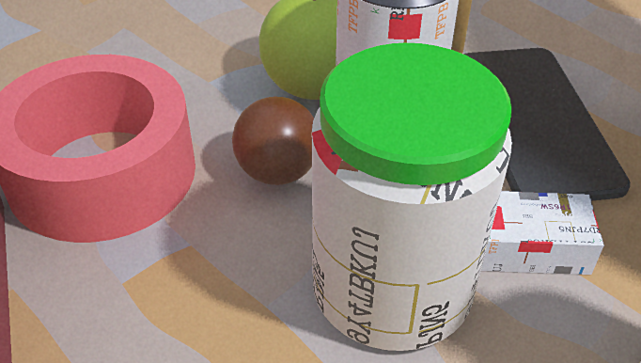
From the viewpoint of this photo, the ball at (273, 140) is 41 cm away.
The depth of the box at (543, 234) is 39 cm.
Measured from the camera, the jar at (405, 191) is 29 cm away.
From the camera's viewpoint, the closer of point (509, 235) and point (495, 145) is point (495, 145).
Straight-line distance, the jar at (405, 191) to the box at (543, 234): 13 cm.
